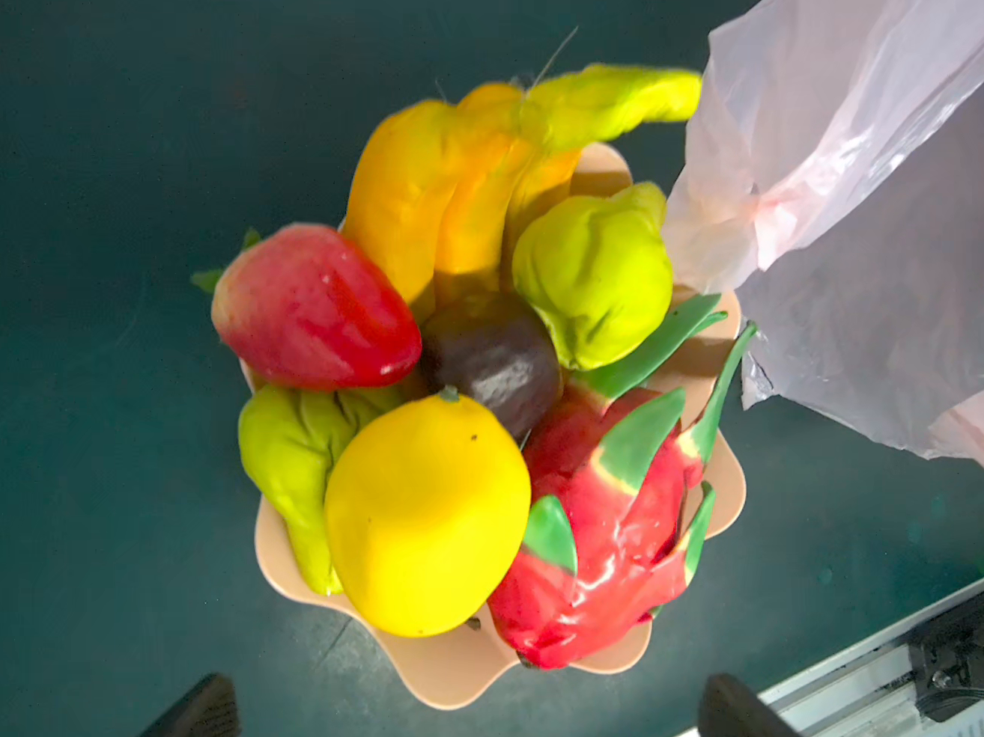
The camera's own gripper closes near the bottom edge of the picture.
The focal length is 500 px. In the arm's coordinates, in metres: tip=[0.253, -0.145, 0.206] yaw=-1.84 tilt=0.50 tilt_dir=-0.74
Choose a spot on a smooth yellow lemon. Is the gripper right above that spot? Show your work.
Smooth yellow lemon: at (424, 518)
Where the gripper would land: (419, 594)
Gap right in the image ≈ 0.001 m
Gap up in the image ≈ 0.023 m
Image right, in the arm's axes = (cos(yaw), sin(yaw)) = (cos(-1.84), sin(-1.84)) = (-0.266, -0.964)
Image up, in the arm's axes = (-sin(yaw), cos(yaw)) = (0.964, -0.266)
Move = gap right × image right + gap up × image up = 0.001 × (-0.266, -0.964) + 0.023 × (0.964, -0.266) = (0.022, -0.007) m
Target = tip + move = (0.253, -0.145) + (0.022, -0.007) = (0.275, -0.152) m
Distance to move = √(0.022² + (-0.007)²) = 0.023 m
Lined up (within 0.02 m)? 0.023 ≥ 0.02, so no
